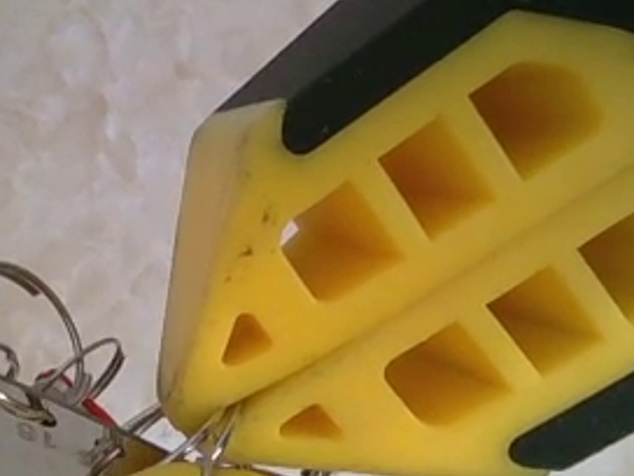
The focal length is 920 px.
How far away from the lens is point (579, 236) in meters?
0.097

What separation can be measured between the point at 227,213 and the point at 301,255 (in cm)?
1.2

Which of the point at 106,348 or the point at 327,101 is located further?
the point at 106,348

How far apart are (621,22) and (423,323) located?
1.40 inches

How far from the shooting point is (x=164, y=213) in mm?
411

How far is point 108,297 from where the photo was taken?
380 millimetres

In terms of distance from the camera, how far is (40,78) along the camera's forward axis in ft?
1.391

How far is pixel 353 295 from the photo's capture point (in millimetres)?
97

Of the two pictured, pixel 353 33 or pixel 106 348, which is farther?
pixel 106 348

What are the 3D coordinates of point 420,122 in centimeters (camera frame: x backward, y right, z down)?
(-9.2, 1.0, -1.1)

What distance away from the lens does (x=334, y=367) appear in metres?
0.100

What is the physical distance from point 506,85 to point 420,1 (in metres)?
0.014

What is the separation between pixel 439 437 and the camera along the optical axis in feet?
0.338

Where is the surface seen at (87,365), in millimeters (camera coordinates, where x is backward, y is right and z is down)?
(-360, -91, 50)

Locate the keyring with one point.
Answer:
[199, 449]

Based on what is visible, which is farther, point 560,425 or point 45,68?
point 45,68

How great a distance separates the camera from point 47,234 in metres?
0.384

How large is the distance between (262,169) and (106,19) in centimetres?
39.3
